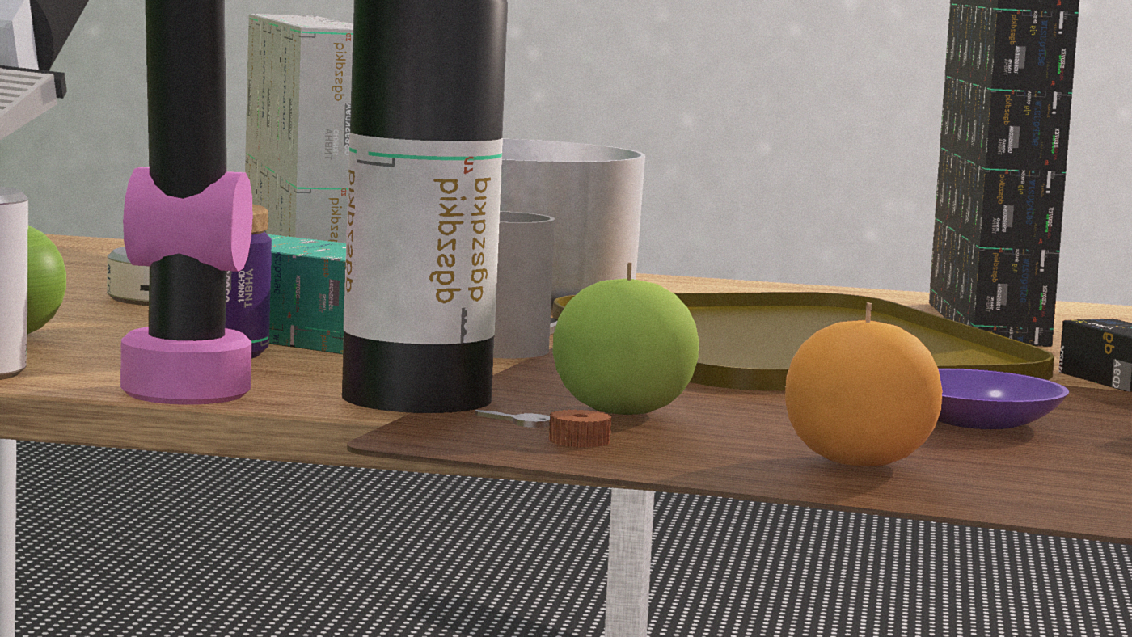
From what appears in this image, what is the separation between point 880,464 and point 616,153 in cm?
67.3

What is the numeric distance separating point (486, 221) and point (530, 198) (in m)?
0.377

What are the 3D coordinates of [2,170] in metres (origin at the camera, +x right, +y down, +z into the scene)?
(-1.316, -0.344, 5.364)

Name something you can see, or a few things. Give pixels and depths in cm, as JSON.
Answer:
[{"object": "gear", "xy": [580, 428], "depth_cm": 123.3}]

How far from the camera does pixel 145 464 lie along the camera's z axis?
4629mm

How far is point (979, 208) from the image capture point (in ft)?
5.450

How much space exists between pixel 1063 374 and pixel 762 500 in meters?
0.479

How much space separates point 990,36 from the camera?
1647 millimetres

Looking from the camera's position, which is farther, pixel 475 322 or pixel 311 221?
pixel 311 221

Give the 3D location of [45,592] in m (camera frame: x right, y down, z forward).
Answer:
(-0.835, 0.441, 3.689)

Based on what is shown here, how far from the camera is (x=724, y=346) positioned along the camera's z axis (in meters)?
1.567

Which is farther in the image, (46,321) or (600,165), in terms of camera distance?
(600,165)

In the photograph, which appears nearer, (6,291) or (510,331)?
(6,291)

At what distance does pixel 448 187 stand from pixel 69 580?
2639 mm

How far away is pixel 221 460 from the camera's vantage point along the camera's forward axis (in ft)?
15.407

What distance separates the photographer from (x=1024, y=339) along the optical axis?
1665 millimetres

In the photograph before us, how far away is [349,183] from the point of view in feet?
4.324

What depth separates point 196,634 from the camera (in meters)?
3.506
